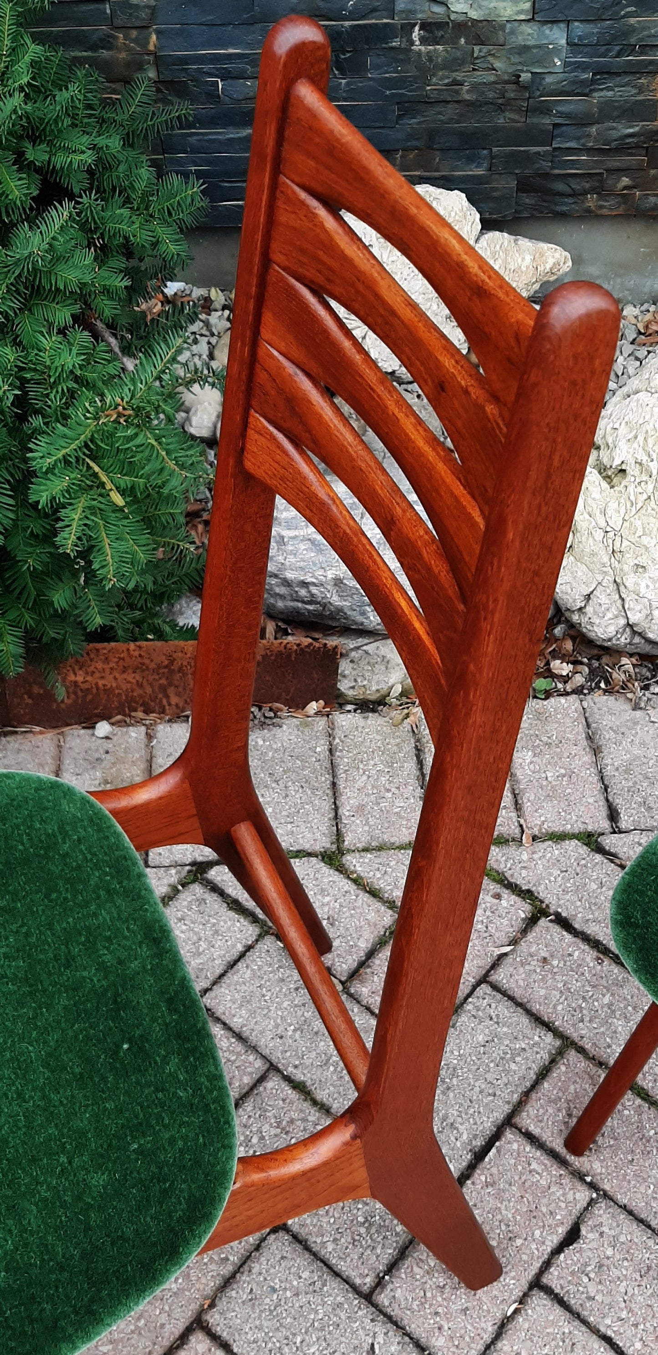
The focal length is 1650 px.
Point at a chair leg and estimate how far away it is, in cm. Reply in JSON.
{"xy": [433, 1209], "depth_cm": 140.2}
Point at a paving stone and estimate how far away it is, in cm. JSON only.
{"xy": [485, 1072], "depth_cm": 175.7}
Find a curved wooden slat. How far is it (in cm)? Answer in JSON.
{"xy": [409, 232], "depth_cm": 98.1}
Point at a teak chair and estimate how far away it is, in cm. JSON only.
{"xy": [429, 634], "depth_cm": 108.9}
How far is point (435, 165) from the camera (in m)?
2.527
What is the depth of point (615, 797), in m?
2.040
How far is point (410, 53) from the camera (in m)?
2.375
